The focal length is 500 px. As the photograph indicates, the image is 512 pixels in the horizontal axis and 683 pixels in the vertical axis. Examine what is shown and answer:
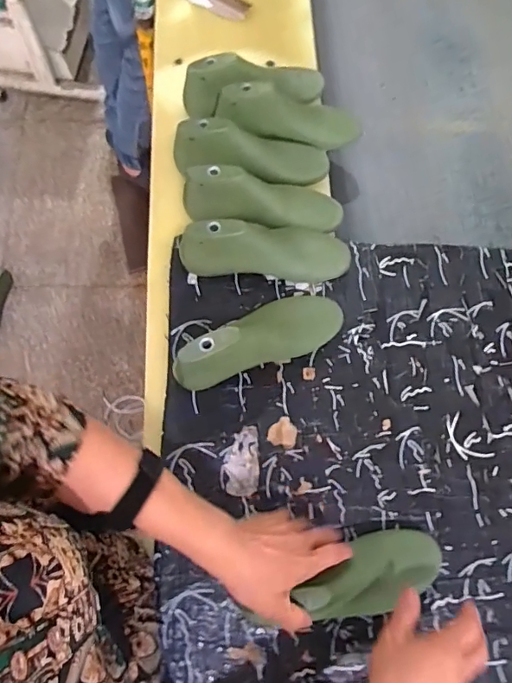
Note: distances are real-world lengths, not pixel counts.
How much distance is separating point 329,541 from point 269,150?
1.693 feet

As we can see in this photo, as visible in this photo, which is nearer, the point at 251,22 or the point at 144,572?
the point at 144,572

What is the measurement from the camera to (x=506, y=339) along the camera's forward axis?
2.238 ft

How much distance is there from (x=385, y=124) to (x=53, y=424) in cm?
77.1

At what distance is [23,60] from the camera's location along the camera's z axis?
1.45 meters

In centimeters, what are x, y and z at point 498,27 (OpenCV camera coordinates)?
(46.6, -60.3, 95.2)

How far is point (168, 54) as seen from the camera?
822 millimetres

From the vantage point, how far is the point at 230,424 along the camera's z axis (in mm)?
609

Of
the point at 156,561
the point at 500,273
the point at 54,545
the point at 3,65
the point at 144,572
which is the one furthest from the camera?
the point at 3,65

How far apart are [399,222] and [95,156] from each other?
1.17 m

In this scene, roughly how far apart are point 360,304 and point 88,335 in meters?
0.98

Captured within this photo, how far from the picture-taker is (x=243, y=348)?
0.58m

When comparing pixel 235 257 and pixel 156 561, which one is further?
pixel 235 257

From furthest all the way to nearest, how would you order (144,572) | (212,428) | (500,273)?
(500,273), (212,428), (144,572)

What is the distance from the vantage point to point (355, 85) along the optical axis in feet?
2.93

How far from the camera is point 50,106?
161.4 cm

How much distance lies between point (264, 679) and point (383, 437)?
0.30 m

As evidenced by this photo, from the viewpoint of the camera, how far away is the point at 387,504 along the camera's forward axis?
1.959ft

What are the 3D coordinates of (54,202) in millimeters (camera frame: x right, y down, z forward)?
(-630, -433, 1548)

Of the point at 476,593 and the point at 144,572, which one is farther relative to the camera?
the point at 476,593

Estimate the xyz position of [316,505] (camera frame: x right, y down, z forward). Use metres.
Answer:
(0.072, 0.195, 0.591)

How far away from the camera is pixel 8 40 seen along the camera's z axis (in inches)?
54.60

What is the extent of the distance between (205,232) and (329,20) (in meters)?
0.63
